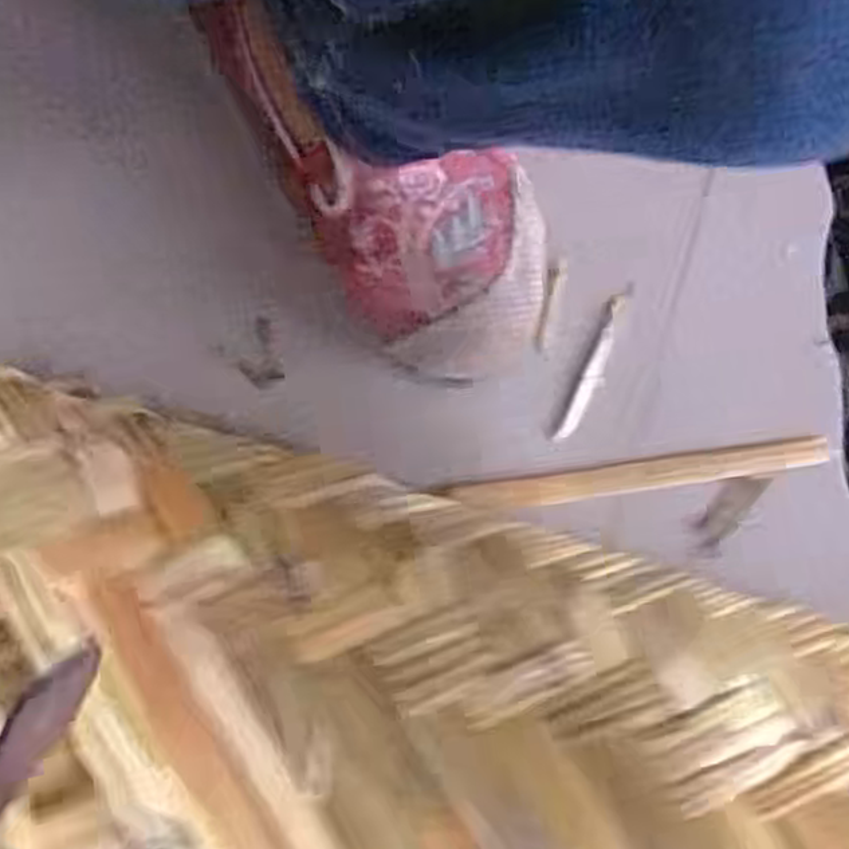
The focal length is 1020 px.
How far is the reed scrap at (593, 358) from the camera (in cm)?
45.0
